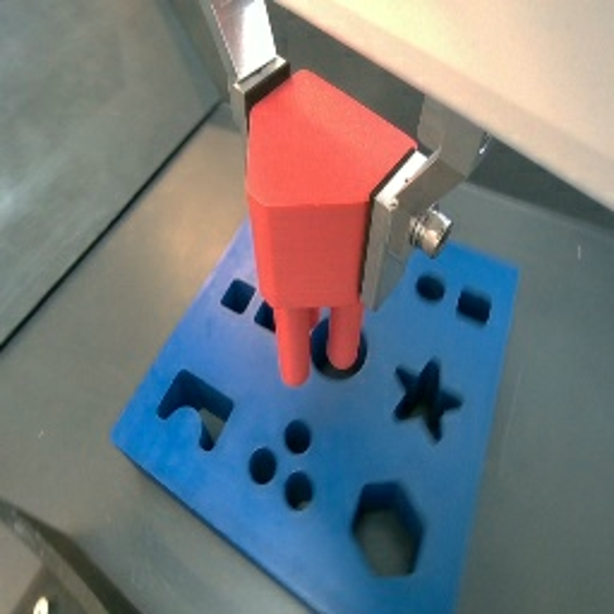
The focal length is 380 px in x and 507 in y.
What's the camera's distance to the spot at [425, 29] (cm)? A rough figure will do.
7 cm
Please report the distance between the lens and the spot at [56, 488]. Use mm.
295 mm
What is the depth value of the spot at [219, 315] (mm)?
296 mm
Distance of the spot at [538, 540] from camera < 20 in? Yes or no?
Yes
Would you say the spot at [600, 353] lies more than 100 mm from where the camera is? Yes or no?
Yes
